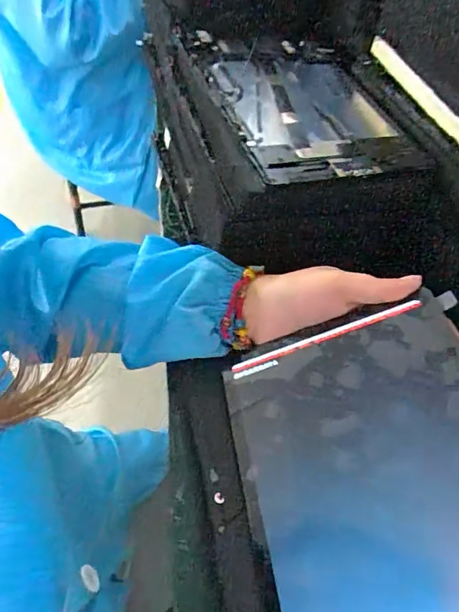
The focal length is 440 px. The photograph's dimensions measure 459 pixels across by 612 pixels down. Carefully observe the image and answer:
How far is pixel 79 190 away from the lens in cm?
106.8

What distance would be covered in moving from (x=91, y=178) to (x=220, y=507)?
0.93 meters

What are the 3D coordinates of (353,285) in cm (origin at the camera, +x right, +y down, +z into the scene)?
(8.3, -1.4, 29.6)

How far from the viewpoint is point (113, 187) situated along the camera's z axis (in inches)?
40.86

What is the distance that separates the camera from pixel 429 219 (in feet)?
1.20

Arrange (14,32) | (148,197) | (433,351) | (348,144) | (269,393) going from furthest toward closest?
1. (148,197)
2. (14,32)
3. (348,144)
4. (269,393)
5. (433,351)

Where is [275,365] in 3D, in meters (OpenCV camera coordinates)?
(0.032, 0.041, 0.306)

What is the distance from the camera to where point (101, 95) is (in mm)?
854

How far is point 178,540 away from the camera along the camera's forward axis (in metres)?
0.27

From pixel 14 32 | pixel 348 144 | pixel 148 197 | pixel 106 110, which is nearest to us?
pixel 348 144

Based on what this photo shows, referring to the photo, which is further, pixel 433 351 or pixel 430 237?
pixel 430 237

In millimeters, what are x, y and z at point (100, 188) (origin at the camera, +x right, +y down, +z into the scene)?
(-308, -280, 1050)

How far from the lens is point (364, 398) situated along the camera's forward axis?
276 millimetres

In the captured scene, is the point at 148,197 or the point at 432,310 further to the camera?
the point at 148,197

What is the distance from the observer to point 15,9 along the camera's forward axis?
715mm

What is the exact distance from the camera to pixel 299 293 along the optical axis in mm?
309

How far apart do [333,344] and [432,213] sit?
15.2 centimetres

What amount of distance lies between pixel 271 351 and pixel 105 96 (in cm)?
74.3

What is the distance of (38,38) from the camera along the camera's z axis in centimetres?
73.6

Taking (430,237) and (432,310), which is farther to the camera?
(430,237)

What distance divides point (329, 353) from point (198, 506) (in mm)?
129

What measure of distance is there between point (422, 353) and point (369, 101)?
258 mm

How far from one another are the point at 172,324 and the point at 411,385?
0.531 ft
